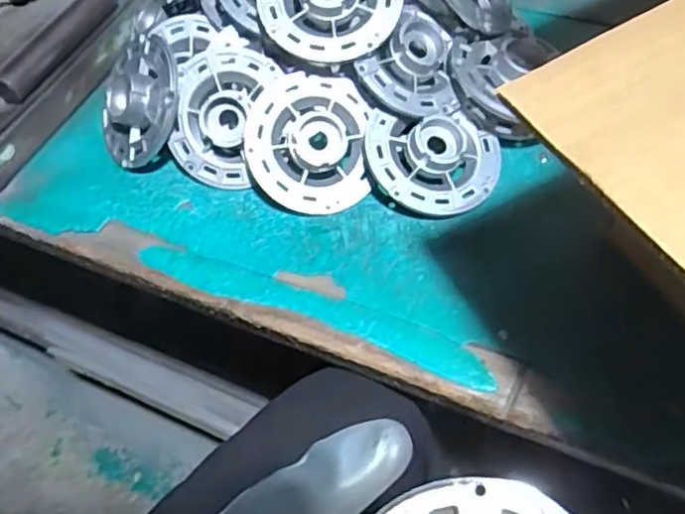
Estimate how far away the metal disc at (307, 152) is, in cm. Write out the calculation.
Edge pixels: (303, 71), (303, 214)
Physical size ≈ 11.4 cm
Size in pixels = 214 - 71 = 143 px
Focal length ≈ 660 px
Distance from the camera = focal length · physical size / size in pixels = 660 · 11.4 / 143 = 52.6 cm
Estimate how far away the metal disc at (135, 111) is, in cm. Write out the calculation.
Edge pixels: (150, 35), (134, 170)
Physical size ≈ 11.5 cm
Size in pixels = √((150 - 134)² + (170 - 35)²) = 136 px
Distance from the camera = focal length · physical size / size in pixels = 660 · 11.5 / 136 = 55.8 cm
